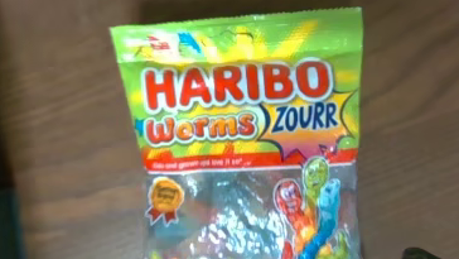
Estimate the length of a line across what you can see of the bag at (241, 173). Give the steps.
Real span ≈ 12.0 cm
Endpoints: (148, 178), (355, 167)
Span in the image = √((355 - 148)² + (178 - 167)²) = 207 px
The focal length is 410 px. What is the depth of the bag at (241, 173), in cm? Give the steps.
Distance = focal length · real span / span in the image = 410 · 12.0 / 207 = 23.8 cm
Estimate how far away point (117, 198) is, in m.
0.274
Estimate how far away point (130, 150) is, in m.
0.272
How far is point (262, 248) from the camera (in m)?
0.233
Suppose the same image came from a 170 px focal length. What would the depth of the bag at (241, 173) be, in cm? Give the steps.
Distance = focal length · real span / span in the image = 170 · 12.0 / 207 = 9.9 cm
